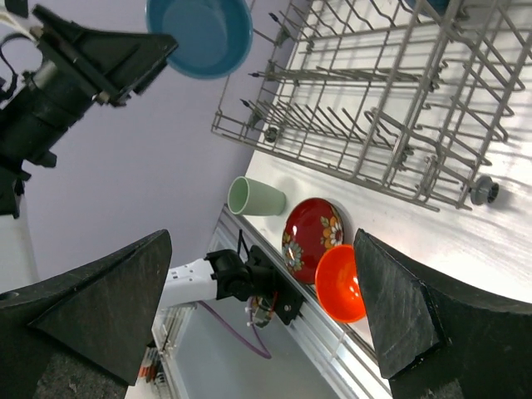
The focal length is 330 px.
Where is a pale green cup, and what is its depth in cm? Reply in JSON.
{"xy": [250, 197], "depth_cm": 63.7}
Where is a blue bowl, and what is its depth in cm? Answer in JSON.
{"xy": [211, 31], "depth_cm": 36.4}
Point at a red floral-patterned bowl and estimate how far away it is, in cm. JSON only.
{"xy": [314, 226], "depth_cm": 61.4}
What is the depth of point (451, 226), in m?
0.426
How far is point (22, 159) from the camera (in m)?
0.351
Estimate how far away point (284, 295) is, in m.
0.646
